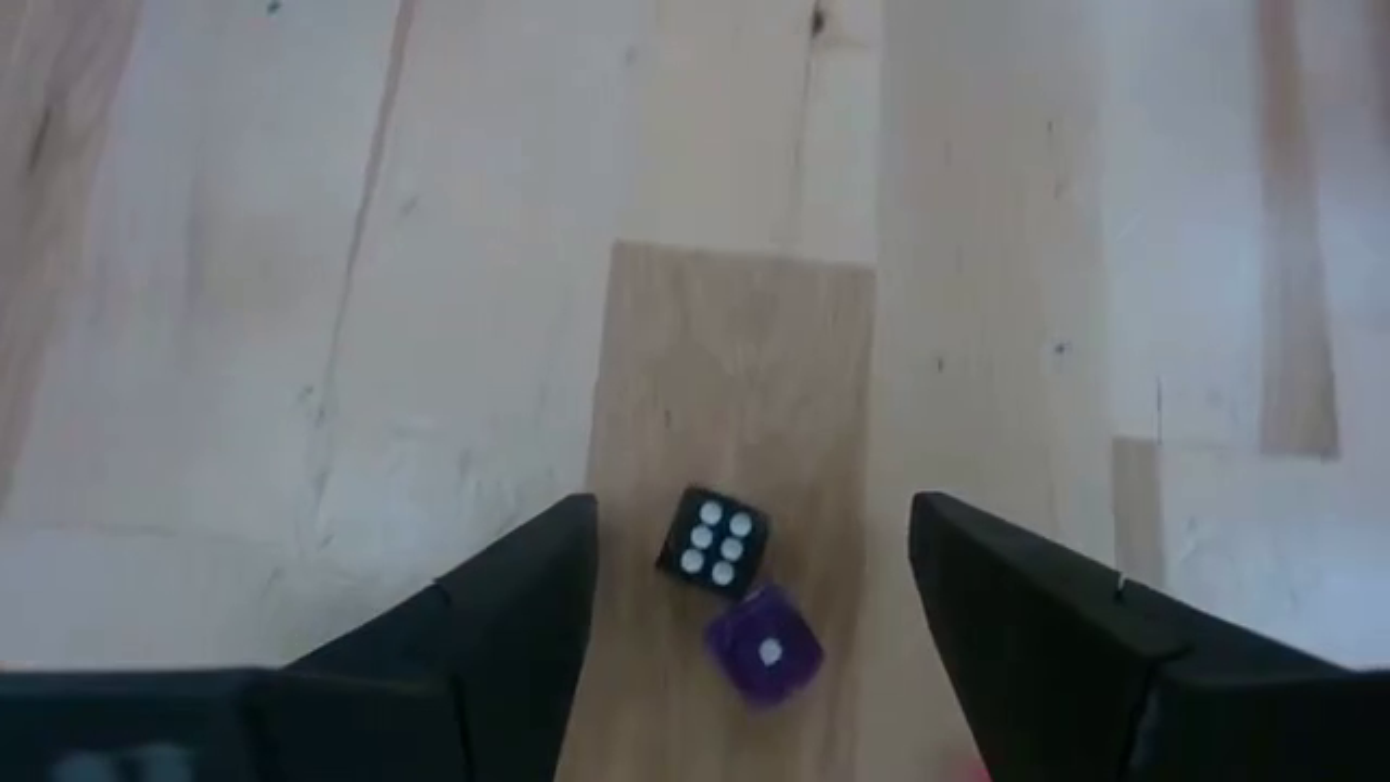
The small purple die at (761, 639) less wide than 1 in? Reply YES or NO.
YES

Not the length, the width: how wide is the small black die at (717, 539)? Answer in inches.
0.5 in

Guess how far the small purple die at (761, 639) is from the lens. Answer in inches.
3.9 in

